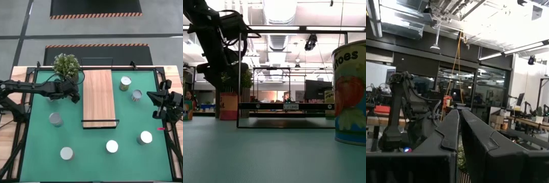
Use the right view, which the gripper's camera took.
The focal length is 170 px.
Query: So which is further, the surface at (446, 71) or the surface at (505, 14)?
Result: It's the surface at (446, 71).
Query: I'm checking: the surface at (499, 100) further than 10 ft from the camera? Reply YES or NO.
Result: YES.
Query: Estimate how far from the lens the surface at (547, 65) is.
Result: 15.6 ft from the camera.
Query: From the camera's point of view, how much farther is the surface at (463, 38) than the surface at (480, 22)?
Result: About 3.2 ft further away.
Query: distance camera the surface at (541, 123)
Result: 11.0 ft or so.
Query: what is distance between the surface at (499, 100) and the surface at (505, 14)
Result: They're about 9.3 ft apart.
